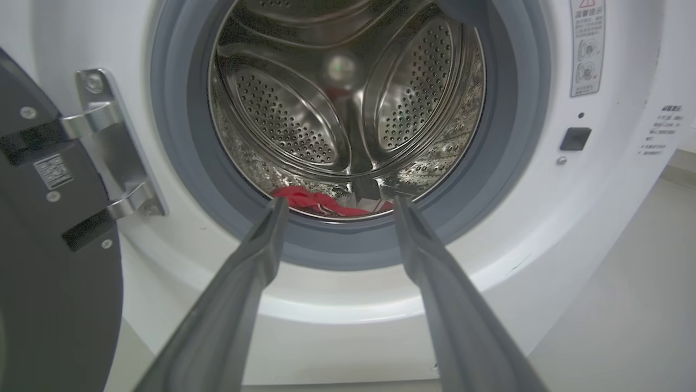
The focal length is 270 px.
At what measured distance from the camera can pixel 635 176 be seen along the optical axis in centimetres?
24.2

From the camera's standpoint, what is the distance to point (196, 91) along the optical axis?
23.4 cm

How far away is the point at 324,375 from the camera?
0.45 m

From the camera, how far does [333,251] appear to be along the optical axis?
0.32 metres

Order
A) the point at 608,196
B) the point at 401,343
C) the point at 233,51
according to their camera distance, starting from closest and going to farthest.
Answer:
the point at 608,196 → the point at 401,343 → the point at 233,51

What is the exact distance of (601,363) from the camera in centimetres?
50.7

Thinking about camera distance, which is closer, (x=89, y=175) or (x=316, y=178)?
(x=89, y=175)

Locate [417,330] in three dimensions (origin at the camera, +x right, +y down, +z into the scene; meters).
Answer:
(0.100, 0.197, 0.373)

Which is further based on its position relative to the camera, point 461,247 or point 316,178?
point 316,178

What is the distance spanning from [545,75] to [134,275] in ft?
1.49

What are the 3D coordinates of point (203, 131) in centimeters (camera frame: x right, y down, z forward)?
(-14.0, -5.7, 26.0)

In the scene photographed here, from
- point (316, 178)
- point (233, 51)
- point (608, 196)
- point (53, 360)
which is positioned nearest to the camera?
point (53, 360)

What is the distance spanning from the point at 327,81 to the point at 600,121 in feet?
1.54

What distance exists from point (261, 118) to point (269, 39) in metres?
0.17

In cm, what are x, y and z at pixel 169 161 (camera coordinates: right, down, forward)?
(-16.6, -2.6, 24.9)

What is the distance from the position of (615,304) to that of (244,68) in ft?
3.36

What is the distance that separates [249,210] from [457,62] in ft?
1.75

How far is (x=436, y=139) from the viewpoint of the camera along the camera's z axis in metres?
0.62

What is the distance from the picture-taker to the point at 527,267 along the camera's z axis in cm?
30.5

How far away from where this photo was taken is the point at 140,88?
212mm

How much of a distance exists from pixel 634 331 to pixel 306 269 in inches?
30.03

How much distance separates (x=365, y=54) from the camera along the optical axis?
0.55 metres

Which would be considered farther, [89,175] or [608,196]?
[608,196]
